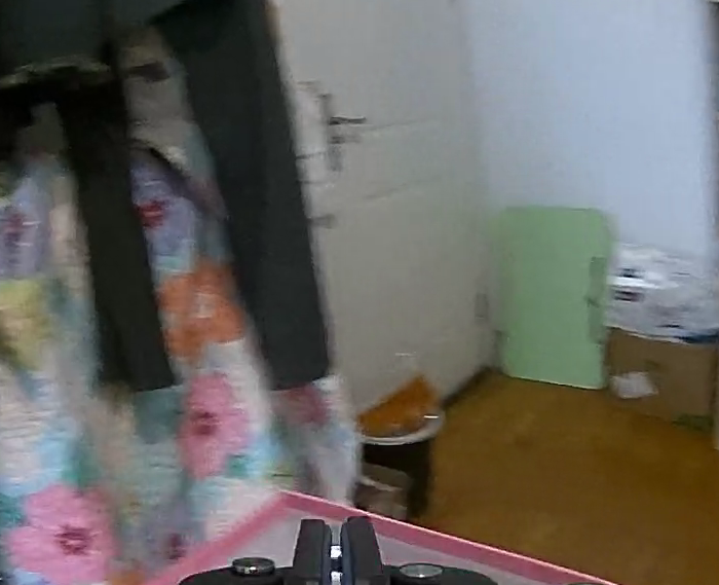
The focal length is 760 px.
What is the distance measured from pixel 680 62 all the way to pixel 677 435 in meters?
1.099

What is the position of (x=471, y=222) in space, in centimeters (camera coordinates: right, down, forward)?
(37.4, -23.5, 253.5)

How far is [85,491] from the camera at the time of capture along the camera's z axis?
0.934 m

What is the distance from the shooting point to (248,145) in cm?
102.4

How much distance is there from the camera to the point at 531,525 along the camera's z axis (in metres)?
1.783

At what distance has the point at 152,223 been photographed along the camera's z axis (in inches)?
45.58

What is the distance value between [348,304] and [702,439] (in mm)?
1103

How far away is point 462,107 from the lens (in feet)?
8.046

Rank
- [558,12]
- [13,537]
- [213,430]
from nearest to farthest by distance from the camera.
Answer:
[13,537], [213,430], [558,12]

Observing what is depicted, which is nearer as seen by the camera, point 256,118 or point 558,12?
point 256,118

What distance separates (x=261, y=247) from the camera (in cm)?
101.6

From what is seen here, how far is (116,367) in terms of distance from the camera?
3.485ft

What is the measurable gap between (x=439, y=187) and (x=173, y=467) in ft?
4.743

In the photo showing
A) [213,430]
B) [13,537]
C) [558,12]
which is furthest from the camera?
[558,12]

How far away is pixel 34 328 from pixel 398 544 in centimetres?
66.6

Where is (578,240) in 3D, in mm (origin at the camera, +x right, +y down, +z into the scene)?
(708, -177, 2413)

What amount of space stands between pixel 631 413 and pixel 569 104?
3.235ft

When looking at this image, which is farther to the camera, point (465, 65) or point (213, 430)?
point (465, 65)

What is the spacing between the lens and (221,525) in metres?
1.214

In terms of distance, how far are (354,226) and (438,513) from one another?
779 millimetres

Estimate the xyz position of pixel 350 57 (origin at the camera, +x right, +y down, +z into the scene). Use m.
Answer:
(-0.020, -0.626, 1.973)

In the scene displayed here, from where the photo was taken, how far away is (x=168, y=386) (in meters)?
1.083

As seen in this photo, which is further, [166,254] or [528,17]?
[528,17]
